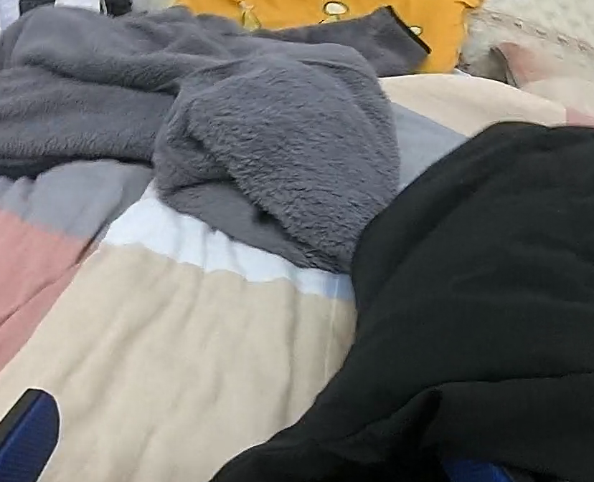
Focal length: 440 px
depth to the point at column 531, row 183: 13.1 cm
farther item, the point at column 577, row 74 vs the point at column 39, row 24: the point at column 577, row 74
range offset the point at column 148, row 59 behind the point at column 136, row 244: 10.4 cm
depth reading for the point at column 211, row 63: 39.7 cm
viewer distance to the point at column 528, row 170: 13.5 cm
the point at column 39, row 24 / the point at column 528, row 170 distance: 60.5 cm
